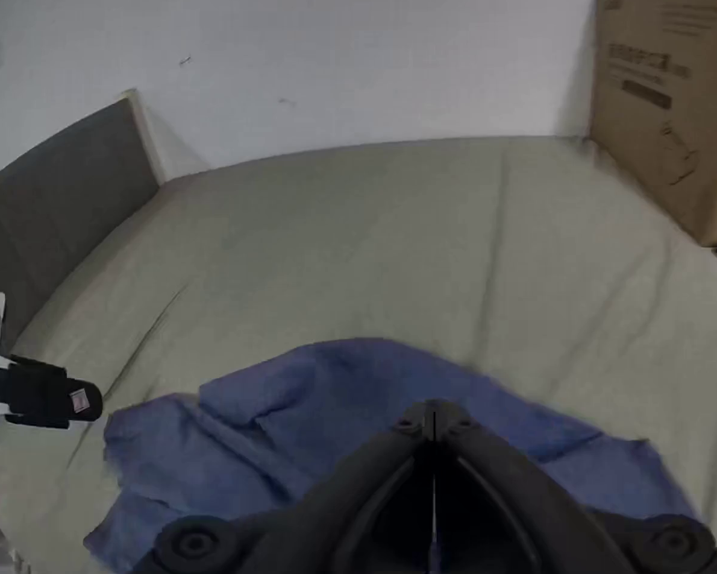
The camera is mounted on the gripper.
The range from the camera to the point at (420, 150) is 85 centimetres.
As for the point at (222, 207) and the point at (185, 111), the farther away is the point at (185, 111).
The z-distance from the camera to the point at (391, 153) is 87 centimetres.
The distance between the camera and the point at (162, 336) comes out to 48 centimetres.
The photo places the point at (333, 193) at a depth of 73 centimetres.
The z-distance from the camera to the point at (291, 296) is 49 centimetres.
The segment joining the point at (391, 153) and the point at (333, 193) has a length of 25 centimetres.
